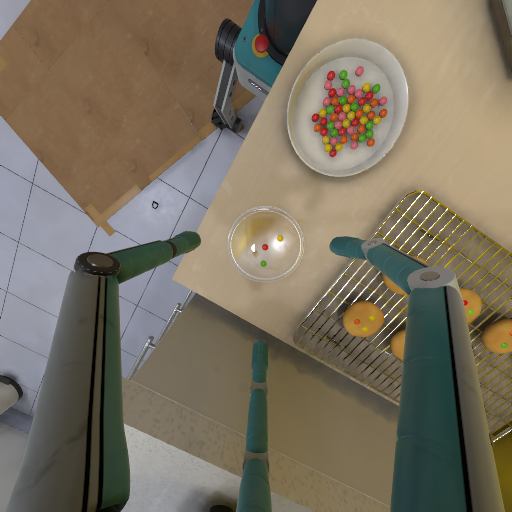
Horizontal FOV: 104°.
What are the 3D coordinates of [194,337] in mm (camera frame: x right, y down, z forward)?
(-83, 110, 267)

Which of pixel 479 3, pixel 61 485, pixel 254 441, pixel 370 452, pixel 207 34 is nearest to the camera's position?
pixel 61 485

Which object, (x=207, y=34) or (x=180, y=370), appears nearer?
(x=180, y=370)

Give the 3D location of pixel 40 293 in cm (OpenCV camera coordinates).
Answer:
(-130.8, 22.8, 120.4)

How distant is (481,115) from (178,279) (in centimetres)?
41.8

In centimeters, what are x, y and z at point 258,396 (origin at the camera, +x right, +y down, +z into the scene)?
(0.2, 10.6, 15.0)

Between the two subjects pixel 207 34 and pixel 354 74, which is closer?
pixel 354 74

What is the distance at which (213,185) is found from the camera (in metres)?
0.972

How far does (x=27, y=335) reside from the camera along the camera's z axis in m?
1.302

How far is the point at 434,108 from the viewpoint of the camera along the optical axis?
21.9 centimetres

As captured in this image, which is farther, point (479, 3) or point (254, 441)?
point (479, 3)

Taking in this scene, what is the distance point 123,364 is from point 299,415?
152.3 cm

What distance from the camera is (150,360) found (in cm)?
20.9

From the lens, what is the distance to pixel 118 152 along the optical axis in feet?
3.114

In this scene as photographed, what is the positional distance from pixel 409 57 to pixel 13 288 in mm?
1956

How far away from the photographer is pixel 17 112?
0.924 metres

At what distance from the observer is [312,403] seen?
0.924 ft

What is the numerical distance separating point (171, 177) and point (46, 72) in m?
0.667

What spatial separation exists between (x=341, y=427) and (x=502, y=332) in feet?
0.808

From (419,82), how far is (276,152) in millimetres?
165

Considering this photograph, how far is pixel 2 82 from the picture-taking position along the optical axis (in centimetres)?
89.2

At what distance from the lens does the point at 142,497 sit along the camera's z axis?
18.4 cm

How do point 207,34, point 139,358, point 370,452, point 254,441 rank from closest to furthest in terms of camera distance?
point 254,441
point 370,452
point 139,358
point 207,34
